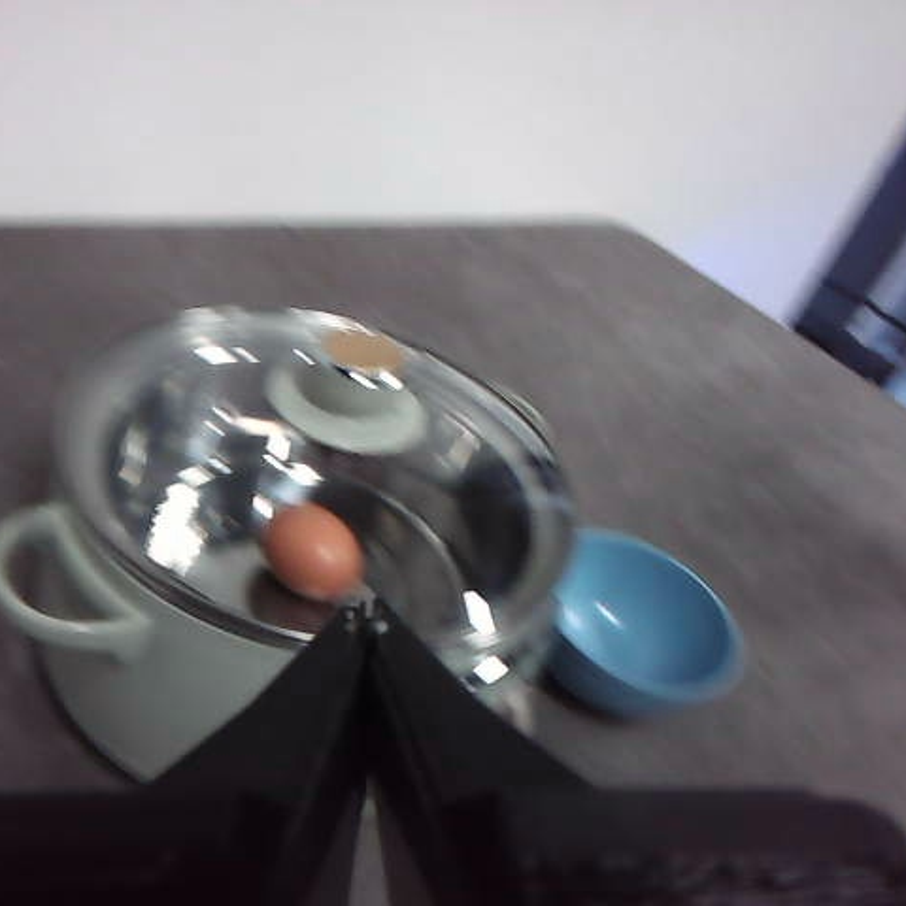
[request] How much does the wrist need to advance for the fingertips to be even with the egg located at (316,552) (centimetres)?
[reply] 27.3 centimetres
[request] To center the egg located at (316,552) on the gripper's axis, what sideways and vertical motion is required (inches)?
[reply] 1.0 inches to the left, 5.0 inches down
